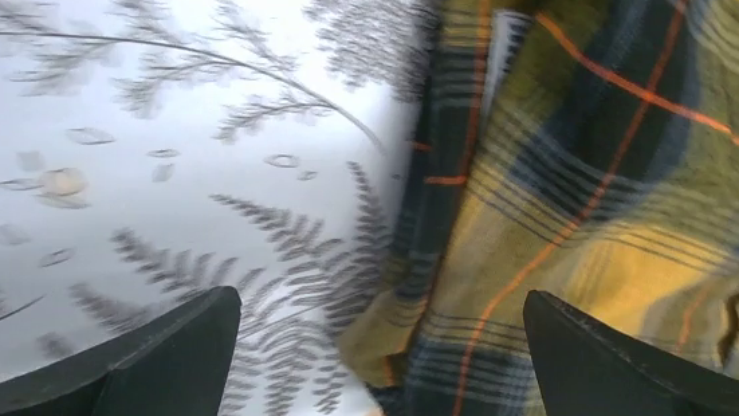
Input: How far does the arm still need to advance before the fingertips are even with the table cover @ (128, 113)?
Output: Approx. 0.030 metres.
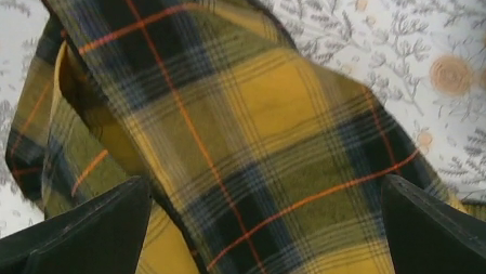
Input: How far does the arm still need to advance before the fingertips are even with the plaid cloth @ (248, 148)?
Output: Approx. 0.069 metres.
